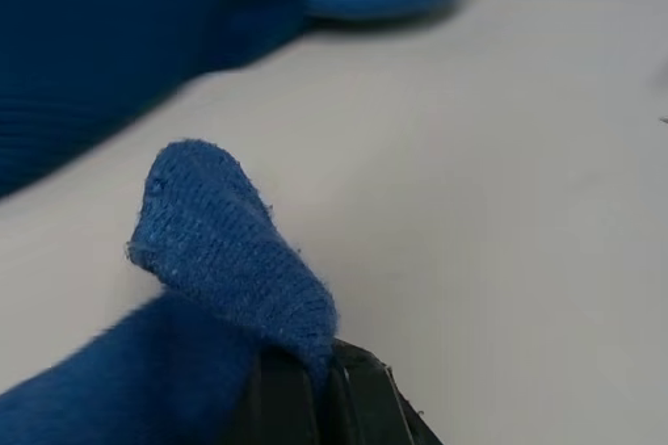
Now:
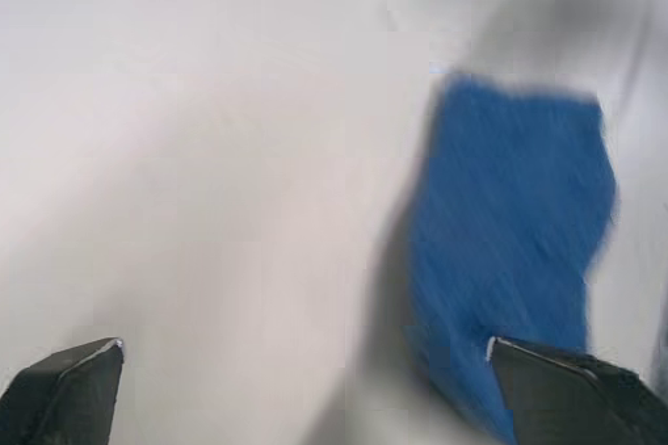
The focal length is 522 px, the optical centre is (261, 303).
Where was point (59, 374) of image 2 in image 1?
on the gripper
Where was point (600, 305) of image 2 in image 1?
out of view
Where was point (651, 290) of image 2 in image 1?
out of view
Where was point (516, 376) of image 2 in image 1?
on the gripper
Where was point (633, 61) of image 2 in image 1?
out of view
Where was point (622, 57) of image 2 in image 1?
out of view
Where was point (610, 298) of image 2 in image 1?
out of view
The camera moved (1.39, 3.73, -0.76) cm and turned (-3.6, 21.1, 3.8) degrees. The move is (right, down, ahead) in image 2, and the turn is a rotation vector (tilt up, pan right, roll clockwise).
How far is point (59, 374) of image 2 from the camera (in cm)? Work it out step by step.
In image 1: it moves with the camera, so can't triangulate
Depth: about 7.4 cm
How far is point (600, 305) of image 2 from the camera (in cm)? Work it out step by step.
In image 1: out of view, so can't triangulate
Depth: about 18.2 cm
